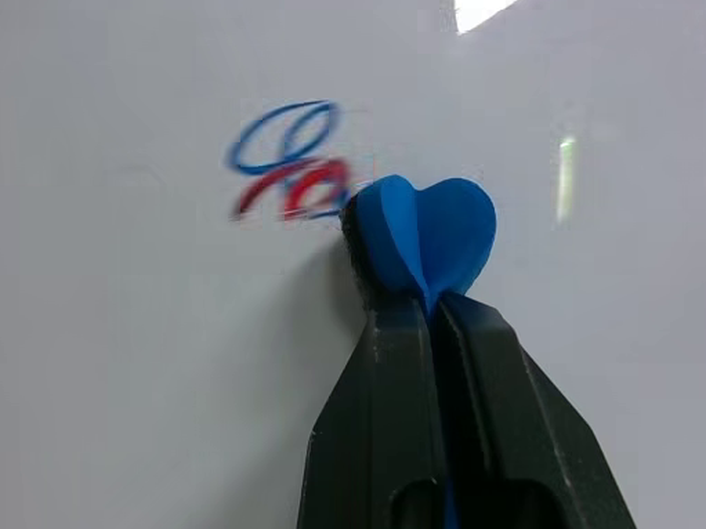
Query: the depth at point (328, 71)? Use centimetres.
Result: It's roughly 12.2 cm from the lens.
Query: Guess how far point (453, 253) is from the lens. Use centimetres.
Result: Estimated at 10.1 cm.
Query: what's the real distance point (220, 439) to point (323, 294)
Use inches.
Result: approx 1.4 in
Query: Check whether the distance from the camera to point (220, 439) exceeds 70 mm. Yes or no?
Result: yes
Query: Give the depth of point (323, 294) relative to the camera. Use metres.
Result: It's 0.116 m away.
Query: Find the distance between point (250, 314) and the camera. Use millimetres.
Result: Roughly 116 mm.
